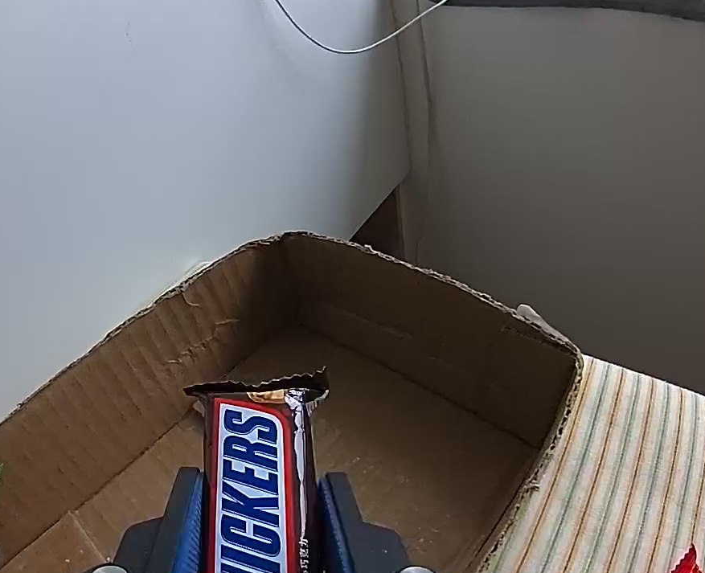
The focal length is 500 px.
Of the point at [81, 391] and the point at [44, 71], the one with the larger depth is the point at [44, 71].
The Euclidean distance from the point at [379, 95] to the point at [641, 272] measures forty-one centimetres.
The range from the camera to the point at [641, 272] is sixty centimetres.
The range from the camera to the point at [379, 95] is fifty-eight centimetres.
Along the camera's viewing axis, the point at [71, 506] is nineteen centimetres out.
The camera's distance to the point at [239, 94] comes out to thirty-seven centimetres.
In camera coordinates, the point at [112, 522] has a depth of nineteen centimetres.
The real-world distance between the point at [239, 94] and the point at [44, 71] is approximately seventeen centimetres.
